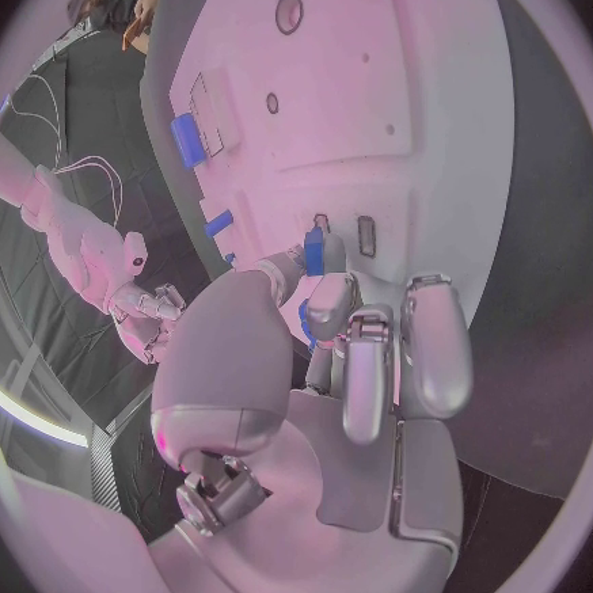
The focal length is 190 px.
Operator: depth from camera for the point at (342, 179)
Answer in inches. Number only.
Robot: 4
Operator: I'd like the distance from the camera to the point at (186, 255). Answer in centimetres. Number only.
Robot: 110
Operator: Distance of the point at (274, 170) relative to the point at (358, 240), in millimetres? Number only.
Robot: 85
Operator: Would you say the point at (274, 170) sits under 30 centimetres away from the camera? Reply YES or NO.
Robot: YES
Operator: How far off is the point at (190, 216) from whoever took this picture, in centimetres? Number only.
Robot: 46
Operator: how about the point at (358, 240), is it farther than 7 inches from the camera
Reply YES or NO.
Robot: NO
